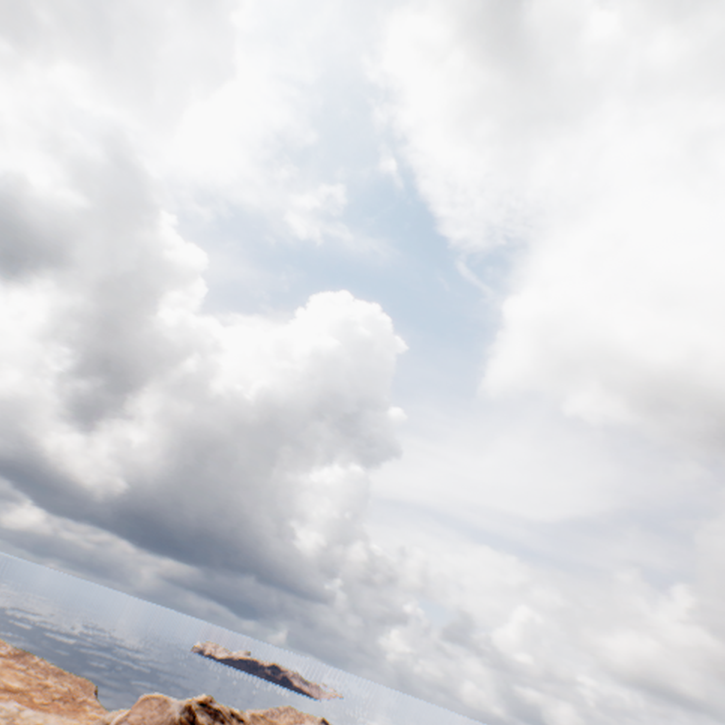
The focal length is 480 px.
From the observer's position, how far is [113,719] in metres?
39.0

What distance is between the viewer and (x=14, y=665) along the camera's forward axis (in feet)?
148

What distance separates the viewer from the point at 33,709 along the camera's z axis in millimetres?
40573

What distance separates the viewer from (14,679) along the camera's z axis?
43103mm

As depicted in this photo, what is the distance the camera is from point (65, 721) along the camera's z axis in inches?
1601

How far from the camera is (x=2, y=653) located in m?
46.1
